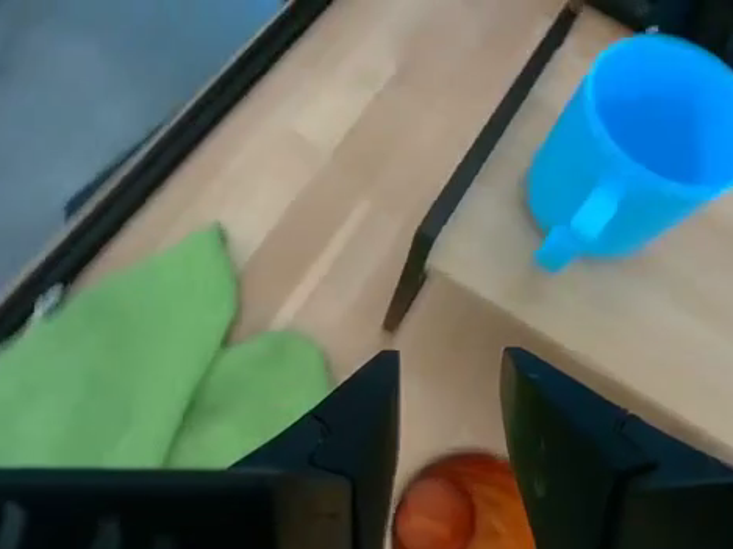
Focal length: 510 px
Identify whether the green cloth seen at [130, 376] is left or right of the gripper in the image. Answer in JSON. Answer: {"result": "left"}
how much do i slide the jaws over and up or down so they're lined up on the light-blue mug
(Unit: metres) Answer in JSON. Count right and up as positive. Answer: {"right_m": 0.13, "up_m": 0.04}
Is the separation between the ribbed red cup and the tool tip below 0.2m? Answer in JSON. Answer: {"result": false}
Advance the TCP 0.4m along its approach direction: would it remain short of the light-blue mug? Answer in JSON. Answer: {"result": false}
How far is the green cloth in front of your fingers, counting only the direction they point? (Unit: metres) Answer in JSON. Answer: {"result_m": 0.22}
